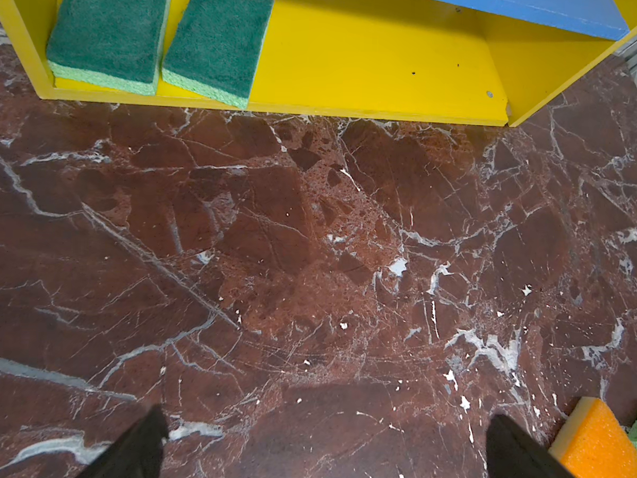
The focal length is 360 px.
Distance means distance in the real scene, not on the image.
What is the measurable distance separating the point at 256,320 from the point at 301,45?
262mm

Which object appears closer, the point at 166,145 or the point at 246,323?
the point at 246,323

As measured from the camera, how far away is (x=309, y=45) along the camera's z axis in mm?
369

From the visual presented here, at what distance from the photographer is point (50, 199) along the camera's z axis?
25.6cm

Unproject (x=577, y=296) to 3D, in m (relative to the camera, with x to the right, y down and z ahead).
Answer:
(0.296, 0.061, 0.405)

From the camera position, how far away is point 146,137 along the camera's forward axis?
0.963ft

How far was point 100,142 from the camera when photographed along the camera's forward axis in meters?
0.280

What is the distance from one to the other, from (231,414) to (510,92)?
18.55 inches

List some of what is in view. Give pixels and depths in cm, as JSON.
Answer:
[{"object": "marble floor", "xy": [313, 246], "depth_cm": 31.4}]

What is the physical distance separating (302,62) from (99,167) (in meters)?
0.209

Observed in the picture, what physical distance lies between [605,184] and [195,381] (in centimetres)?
57.4

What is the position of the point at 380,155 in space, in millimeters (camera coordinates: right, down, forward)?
(65, -81, 372)

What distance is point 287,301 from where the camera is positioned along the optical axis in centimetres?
29.0

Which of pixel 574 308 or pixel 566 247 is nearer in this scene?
pixel 574 308

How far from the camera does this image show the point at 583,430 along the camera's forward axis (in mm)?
324

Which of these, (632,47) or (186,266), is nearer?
(186,266)

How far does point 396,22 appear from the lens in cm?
42.9

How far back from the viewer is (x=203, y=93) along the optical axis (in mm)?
304
